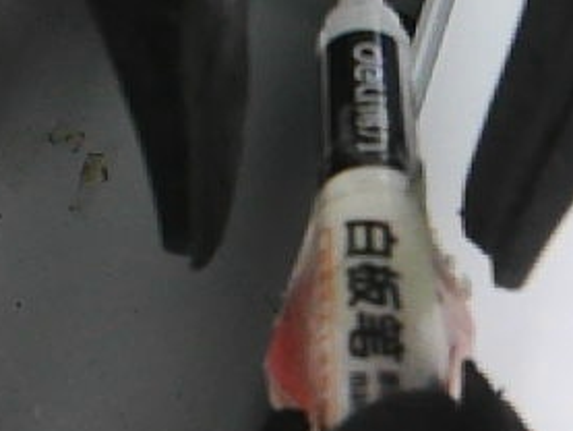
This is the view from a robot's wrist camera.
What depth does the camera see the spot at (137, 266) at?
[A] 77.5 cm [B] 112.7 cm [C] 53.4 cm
[B] 112.7 cm
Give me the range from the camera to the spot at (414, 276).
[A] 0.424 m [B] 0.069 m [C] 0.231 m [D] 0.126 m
[D] 0.126 m
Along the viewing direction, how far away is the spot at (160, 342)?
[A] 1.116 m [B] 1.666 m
[A] 1.116 m
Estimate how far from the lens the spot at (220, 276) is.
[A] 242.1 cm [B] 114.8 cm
[B] 114.8 cm
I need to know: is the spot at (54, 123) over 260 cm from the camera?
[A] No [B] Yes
[A] No
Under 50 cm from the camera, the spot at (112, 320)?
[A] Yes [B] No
[B] No
